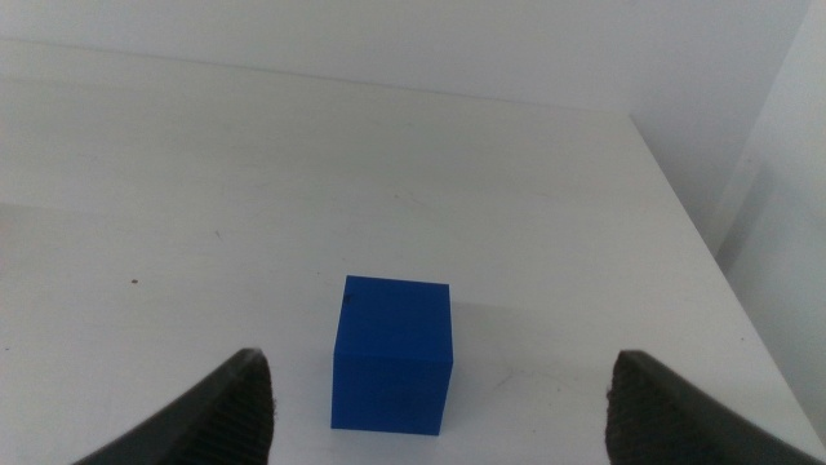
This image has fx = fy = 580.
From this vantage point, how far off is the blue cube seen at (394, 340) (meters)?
0.245 meters
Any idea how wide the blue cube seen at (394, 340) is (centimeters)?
4.8 centimeters
